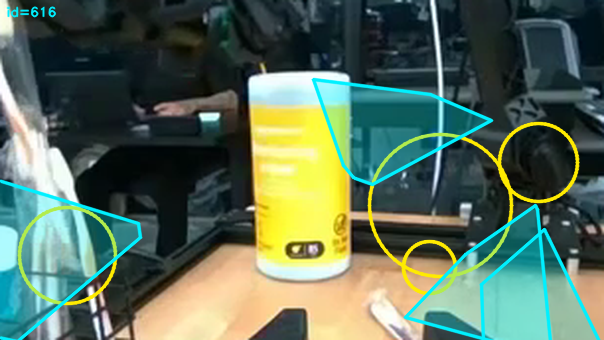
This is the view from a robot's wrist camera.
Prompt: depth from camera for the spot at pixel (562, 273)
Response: 68.4 cm

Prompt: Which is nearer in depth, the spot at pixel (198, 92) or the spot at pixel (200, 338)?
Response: the spot at pixel (200, 338)

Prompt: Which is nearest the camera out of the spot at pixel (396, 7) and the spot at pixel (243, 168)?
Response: the spot at pixel (243, 168)

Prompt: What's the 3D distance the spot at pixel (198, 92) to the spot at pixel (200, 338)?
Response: 227.9 cm

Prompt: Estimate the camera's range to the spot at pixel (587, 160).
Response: 108.3 cm

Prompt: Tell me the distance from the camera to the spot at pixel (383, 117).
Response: 117.8 cm

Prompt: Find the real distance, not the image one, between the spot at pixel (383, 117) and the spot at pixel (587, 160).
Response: 35.6 cm

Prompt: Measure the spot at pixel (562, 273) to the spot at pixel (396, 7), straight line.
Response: 309.0 cm

